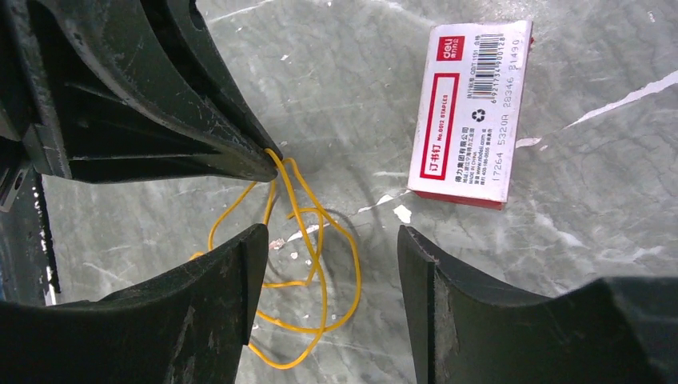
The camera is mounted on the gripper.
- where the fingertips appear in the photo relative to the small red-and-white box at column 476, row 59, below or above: below
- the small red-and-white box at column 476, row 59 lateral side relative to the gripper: right
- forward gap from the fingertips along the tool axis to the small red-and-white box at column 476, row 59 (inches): 1.7
